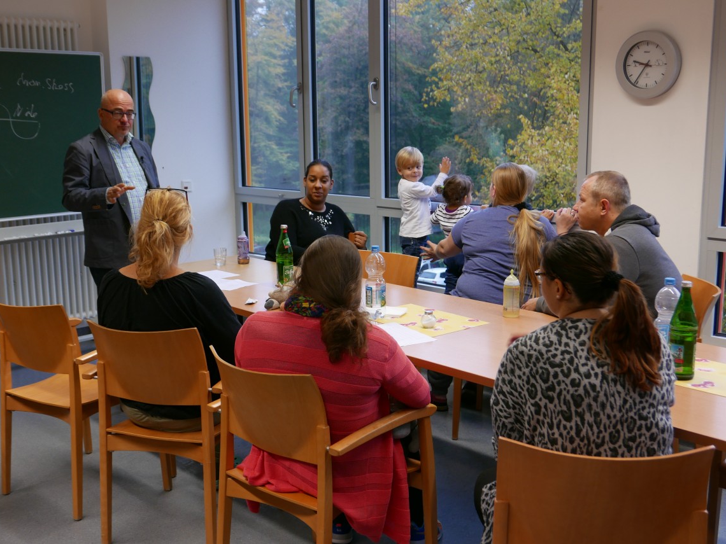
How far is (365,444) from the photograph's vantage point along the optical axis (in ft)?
6.90

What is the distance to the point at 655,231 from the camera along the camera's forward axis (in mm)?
2763

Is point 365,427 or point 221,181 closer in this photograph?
point 365,427

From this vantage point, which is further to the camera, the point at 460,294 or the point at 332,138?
the point at 332,138

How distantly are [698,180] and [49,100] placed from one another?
13.5 ft

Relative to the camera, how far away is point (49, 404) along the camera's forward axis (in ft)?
9.28

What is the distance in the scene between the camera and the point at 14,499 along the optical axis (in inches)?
119

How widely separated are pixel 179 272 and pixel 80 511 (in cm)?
103

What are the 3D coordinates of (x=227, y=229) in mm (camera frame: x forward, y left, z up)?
(6642, 1211, 380)

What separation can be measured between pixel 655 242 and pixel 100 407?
6.74ft

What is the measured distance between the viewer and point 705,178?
155 inches

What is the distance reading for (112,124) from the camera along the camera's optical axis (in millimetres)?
4148

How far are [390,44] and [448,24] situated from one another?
1.79 ft

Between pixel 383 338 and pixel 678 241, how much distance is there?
8.73ft

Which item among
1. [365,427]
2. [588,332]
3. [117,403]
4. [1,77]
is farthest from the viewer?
[1,77]

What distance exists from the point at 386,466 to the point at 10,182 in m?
3.84

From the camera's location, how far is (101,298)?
2.66m

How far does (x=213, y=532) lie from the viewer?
7.98 feet

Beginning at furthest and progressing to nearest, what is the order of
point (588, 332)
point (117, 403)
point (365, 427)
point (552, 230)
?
point (552, 230), point (117, 403), point (365, 427), point (588, 332)

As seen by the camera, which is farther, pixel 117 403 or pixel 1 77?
pixel 1 77

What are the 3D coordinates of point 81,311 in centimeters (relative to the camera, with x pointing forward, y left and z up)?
(547, 207, -29)

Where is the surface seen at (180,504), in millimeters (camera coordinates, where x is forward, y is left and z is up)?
(2947, 721, -921)

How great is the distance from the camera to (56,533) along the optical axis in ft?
8.99
